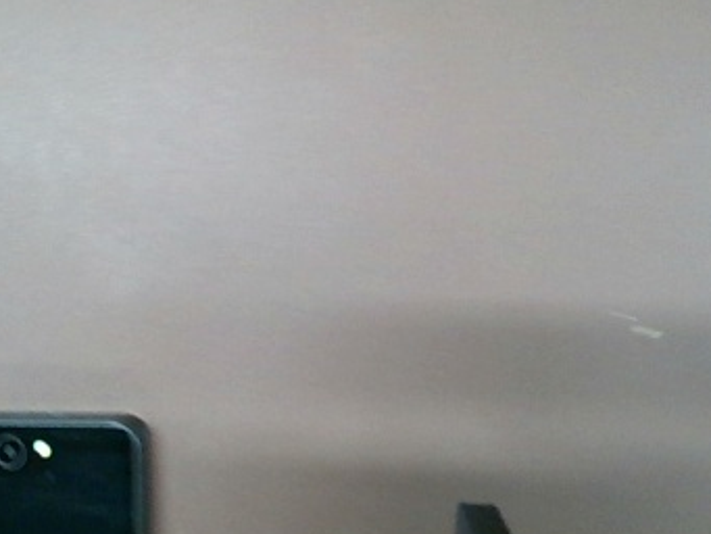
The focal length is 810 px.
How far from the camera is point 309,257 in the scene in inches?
12.08

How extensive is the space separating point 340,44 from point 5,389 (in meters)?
0.188

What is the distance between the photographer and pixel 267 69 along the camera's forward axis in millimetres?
303

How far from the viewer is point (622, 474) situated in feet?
1.015

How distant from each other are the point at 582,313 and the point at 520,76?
9.1cm

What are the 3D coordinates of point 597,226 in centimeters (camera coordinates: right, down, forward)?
(8.8, -1.5, 30.5)

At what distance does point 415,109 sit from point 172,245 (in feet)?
0.348

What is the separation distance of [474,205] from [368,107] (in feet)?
0.177

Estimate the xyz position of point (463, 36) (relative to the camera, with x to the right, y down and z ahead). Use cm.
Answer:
(4.0, -8.6, 30.2)

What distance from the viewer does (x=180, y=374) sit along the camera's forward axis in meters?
0.309

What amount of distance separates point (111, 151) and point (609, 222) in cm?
19.0

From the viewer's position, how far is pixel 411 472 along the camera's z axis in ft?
1.017

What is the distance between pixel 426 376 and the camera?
0.308 metres

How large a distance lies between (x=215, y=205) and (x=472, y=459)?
0.446ft

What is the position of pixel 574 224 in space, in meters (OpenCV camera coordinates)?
(0.080, -0.016, 0.305)

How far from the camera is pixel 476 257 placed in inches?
12.05

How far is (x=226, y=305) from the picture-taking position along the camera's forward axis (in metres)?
0.308

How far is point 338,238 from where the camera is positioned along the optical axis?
0.306 meters
